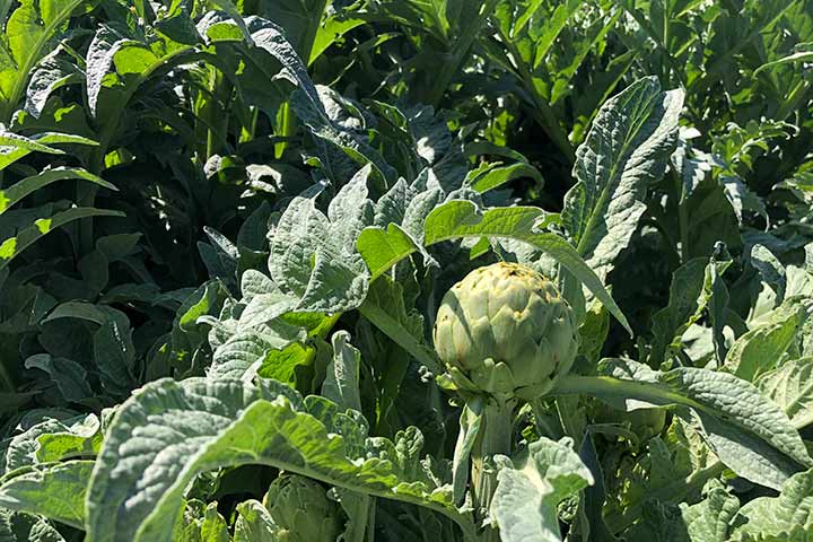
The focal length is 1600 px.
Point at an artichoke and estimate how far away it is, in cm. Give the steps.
Position in the image: (506, 332)
Edges: (438, 311), (575, 356)
Size in pixels = √((575 - 438)² + (356 - 311)²) = 144 px
True size ≈ 10.3 cm
Depth = focal length × true size / size in pixels = 1600 × 10.3 / 144 = 114.4 cm
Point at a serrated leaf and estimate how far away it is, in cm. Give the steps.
Position in the image: (516, 229)
Edges: (439, 207), (631, 331)
Size in pixels = √((631 - 439)² + (331 - 207)²) = 229 px
True size ≈ 16.7 cm
Depth = focal length × true size / size in pixels = 1600 × 16.7 / 229 = 116.7 cm
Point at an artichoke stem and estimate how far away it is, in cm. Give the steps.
Position in the image: (487, 452)
Edges: (487, 539), (500, 400)
Size in pixels = √((500 - 487)² + (539 - 400)²) = 140 px
True size ≈ 10.4 cm
Depth = focal length × true size / size in pixels = 1600 × 10.4 / 140 = 118.9 cm
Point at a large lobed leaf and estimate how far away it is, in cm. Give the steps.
Position in the image: (620, 169)
Edges: (584, 258), (656, 79)
Size in pixels = √((656 - 584)² + (258 - 79)²) = 193 px
True size ≈ 16.3 cm
Depth = focal length × true size / size in pixels = 1600 × 16.3 / 193 = 135.1 cm
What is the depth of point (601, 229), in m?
1.35
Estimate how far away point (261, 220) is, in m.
1.51
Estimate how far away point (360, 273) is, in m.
1.20
